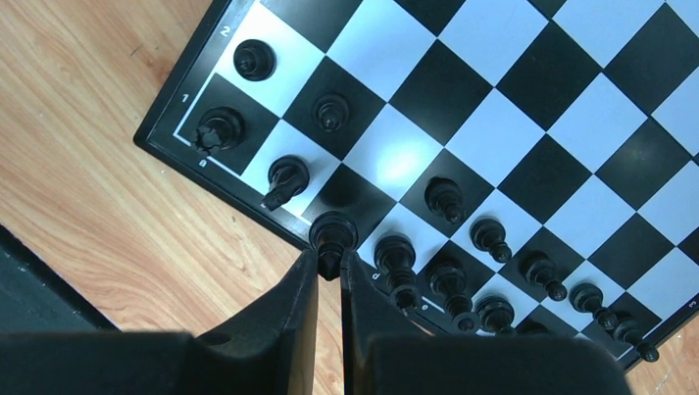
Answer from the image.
### Work out how far the spot at (265, 11) is from the camera's viewpoint.
About 16.1 cm.

### In this photo, does the spot at (333, 245) lie less than 6 cm from the point the shot was taken from? Answer yes or no.
No

### From the camera's viewpoint, is the spot at (38, 327) closer in than the spot at (506, 175)? Answer yes or no.
No

### Is the spot at (130, 202) further away from the camera than the spot at (220, 57)? Answer yes or no.
Yes

### Range to the spot at (454, 113)?
Roughly 17.7 cm from the viewpoint.

